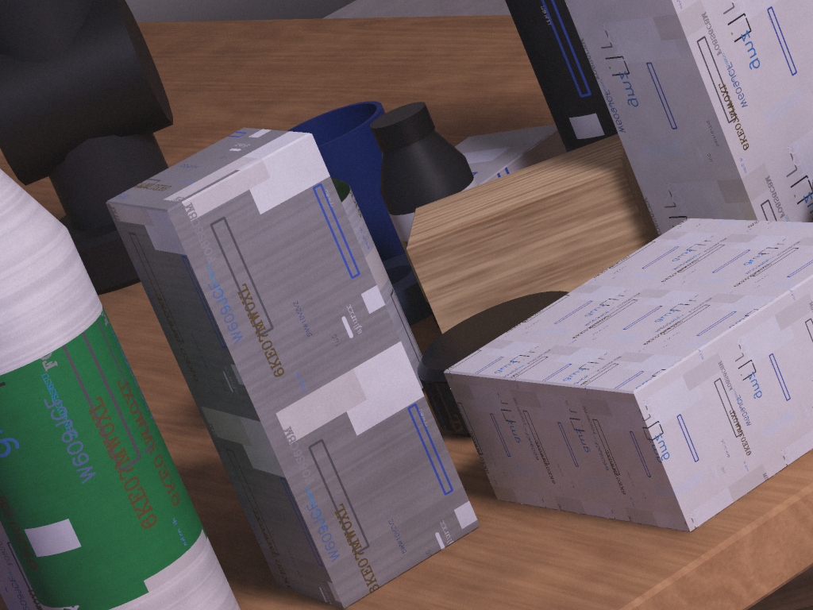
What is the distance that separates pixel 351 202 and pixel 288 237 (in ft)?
0.732

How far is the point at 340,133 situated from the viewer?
6.118 feet

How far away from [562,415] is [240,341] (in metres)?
0.134

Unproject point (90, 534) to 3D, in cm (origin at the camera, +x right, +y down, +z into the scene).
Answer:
(-13.0, 9.4, 139.9)

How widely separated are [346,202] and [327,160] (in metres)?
0.194

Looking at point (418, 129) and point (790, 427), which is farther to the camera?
point (418, 129)

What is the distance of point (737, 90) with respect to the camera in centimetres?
153.7

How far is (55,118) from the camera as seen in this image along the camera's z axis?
6.665ft

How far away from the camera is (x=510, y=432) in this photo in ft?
4.678

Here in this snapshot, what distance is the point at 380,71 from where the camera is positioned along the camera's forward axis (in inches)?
91.37

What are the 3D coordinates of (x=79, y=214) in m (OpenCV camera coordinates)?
(-0.198, -0.055, 2.068)

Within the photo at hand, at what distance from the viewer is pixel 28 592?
1.500m

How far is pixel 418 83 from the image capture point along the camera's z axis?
2244mm

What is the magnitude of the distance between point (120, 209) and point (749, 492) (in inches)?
11.19

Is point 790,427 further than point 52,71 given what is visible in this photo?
No

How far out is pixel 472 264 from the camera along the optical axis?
5.349 ft

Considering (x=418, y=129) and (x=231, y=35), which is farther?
(x=231, y=35)
